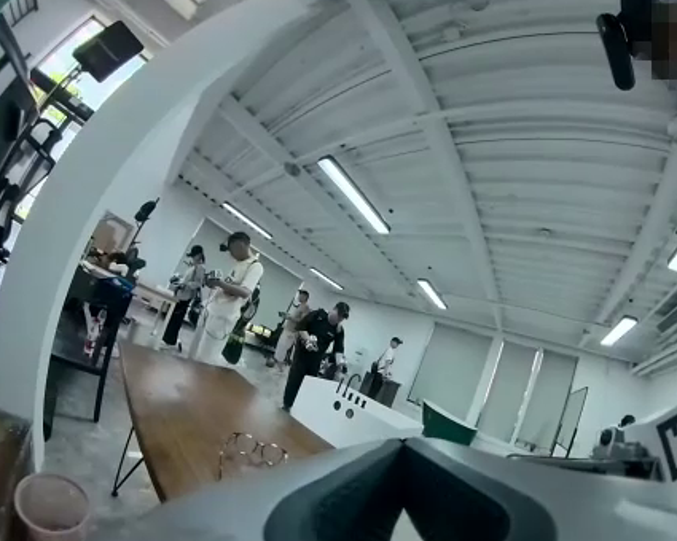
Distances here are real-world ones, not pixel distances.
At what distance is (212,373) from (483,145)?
2.381m

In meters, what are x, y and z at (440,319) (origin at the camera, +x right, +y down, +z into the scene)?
(2.078, 0.971, 4.551)

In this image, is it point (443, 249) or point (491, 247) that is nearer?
point (491, 247)

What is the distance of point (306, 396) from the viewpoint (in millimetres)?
2708

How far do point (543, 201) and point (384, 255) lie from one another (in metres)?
2.808

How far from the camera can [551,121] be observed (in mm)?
1157

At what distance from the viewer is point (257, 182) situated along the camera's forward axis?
3.755 meters

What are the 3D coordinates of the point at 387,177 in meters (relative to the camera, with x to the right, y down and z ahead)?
(0.508, -1.040, 2.595)

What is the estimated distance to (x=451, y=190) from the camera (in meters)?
2.021

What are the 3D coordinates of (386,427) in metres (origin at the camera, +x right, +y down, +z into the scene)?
(0.413, 1.522, 1.991)

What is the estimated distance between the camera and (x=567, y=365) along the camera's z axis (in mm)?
2862

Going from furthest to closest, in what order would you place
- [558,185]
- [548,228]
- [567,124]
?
1. [548,228]
2. [558,185]
3. [567,124]

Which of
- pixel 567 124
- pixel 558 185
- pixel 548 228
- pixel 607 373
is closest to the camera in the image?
pixel 567 124

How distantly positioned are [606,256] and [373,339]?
421.4cm

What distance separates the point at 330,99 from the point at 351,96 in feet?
0.730

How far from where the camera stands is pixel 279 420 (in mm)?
815

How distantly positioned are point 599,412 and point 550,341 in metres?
1.635

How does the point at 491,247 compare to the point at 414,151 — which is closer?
the point at 414,151

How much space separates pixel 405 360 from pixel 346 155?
12.075 ft

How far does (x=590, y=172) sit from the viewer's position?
3.950 ft

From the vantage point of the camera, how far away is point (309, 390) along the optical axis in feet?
8.935

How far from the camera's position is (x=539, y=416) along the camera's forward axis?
2789 mm

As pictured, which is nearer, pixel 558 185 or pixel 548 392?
pixel 558 185
